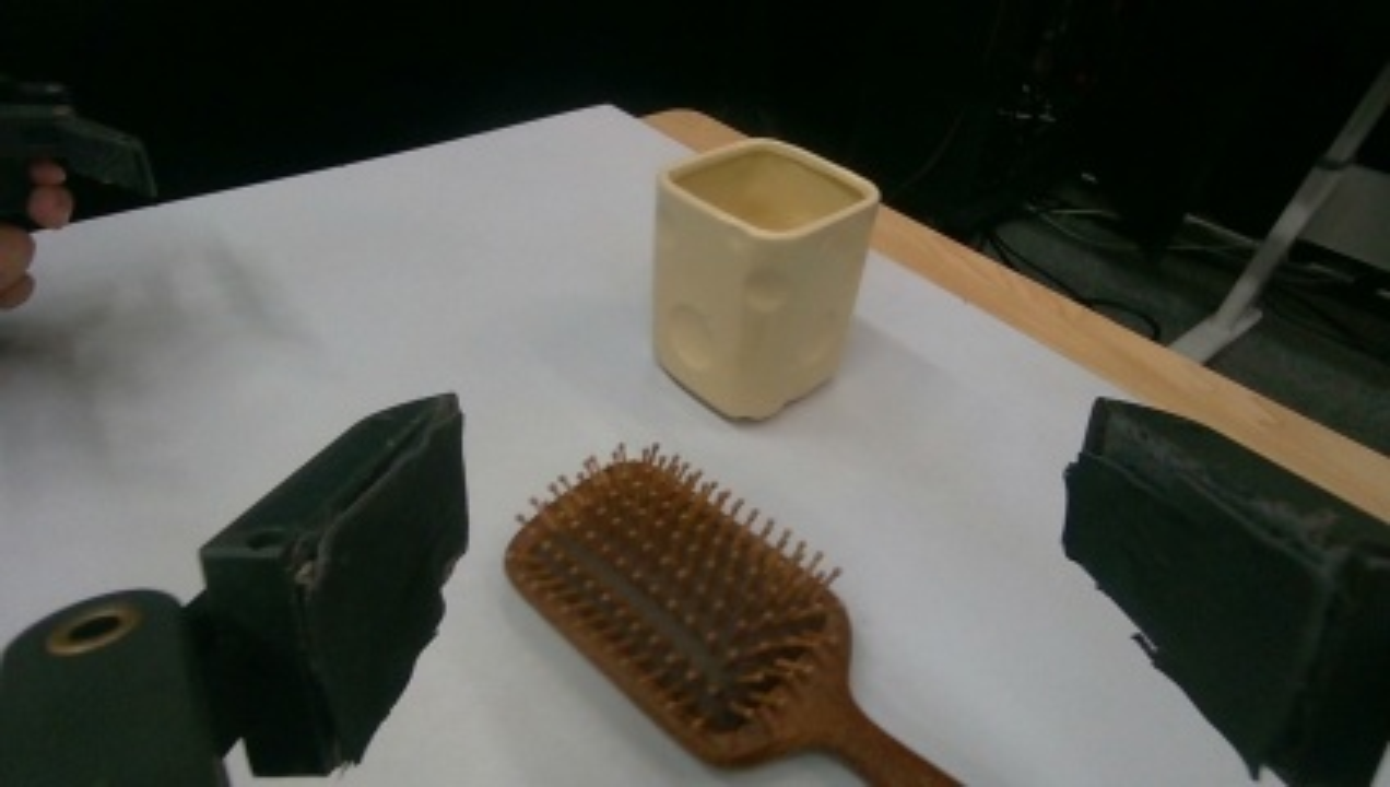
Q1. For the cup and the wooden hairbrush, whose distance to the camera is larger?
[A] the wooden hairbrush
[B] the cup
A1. [B] the cup

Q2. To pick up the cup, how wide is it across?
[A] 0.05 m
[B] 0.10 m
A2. [B] 0.10 m

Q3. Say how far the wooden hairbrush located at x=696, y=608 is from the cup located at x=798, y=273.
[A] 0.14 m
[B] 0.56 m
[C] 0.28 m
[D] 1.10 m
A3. [A] 0.14 m

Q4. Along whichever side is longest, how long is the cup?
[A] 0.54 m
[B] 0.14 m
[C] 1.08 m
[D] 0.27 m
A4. [B] 0.14 m

